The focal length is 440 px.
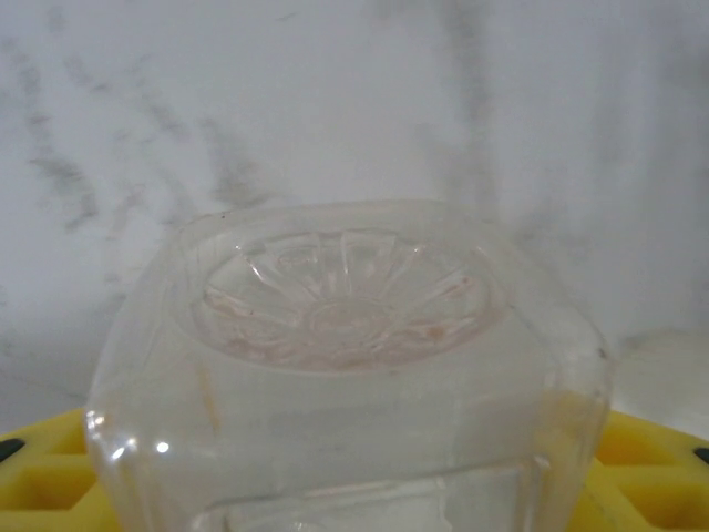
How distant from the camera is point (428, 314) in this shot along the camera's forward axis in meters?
0.221

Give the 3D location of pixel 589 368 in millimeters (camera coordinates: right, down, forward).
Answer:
(161, 71, 292)

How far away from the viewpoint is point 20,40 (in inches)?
5.18

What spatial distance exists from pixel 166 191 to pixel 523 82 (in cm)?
17.9

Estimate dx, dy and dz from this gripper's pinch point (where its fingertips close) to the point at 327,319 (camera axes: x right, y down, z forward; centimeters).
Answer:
(-1.3, -0.4, 10.3)

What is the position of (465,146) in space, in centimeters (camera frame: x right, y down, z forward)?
(5.6, -5.8, 21.3)

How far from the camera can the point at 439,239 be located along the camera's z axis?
0.218 metres

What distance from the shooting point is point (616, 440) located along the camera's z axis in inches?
2.65

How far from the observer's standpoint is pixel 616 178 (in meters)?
0.268

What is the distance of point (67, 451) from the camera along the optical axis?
2.50 inches

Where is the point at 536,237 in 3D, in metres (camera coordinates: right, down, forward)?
(0.106, -0.015, 0.249)

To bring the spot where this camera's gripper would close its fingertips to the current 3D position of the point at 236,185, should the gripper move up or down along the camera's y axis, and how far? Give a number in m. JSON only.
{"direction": "up", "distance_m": 0.060}

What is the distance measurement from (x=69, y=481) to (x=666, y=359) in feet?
1.123

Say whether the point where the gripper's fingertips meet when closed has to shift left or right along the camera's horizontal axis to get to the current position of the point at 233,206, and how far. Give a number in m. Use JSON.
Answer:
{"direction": "left", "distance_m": 0.048}

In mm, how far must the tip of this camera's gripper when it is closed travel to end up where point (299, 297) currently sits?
100

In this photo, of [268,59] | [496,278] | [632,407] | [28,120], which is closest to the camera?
[28,120]

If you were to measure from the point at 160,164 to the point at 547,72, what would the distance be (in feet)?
0.643

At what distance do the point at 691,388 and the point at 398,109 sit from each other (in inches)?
9.76

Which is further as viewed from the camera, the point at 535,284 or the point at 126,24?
the point at 535,284

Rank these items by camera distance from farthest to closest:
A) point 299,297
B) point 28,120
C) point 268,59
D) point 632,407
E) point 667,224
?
point 667,224 > point 632,407 > point 299,297 > point 268,59 > point 28,120

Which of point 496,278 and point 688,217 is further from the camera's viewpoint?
point 688,217

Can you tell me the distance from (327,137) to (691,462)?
0.514ft

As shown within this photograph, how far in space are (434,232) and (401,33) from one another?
9.1 centimetres

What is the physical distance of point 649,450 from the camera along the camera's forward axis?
0.063m

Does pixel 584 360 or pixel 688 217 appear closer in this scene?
pixel 584 360

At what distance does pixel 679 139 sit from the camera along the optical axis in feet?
0.943

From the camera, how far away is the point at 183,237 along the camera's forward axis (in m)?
0.167
